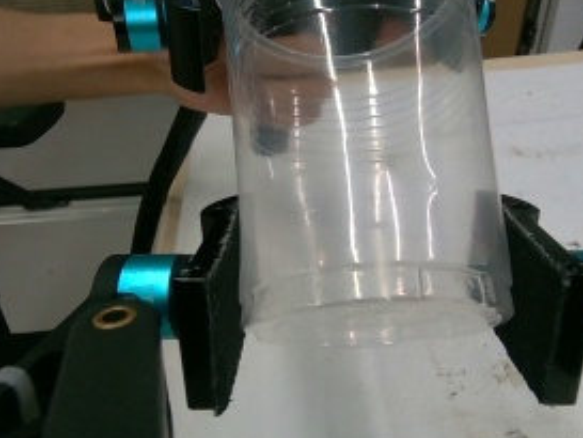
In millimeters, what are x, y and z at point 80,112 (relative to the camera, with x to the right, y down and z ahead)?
(-876, -446, 1962)

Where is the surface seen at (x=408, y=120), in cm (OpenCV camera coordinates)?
(1.9, -1.6, 7.5)

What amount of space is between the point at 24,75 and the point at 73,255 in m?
1.028

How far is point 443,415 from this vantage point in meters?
0.208

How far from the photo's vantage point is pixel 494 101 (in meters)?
0.466

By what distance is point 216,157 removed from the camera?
0.426 metres

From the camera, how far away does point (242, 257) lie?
8.4cm

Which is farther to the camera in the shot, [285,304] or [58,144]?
[58,144]

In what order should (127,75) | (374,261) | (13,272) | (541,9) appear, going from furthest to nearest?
(541,9) → (13,272) → (127,75) → (374,261)

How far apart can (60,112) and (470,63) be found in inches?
18.24

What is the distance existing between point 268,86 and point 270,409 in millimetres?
181

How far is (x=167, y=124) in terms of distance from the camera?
179.2 centimetres

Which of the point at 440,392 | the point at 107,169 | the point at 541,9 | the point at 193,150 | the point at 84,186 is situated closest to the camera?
the point at 440,392

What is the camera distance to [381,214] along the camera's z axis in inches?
2.78

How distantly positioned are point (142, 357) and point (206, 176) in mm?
350

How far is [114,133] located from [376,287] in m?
1.867

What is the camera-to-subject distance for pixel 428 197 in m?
0.072

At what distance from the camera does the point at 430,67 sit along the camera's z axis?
0.076m

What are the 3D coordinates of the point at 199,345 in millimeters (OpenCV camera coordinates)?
(-15, 20, 76)

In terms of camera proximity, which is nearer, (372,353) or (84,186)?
(372,353)

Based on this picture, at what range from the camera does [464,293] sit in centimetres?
7.2

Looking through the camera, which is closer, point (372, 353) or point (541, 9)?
point (372, 353)

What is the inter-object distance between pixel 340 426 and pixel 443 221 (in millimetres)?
165
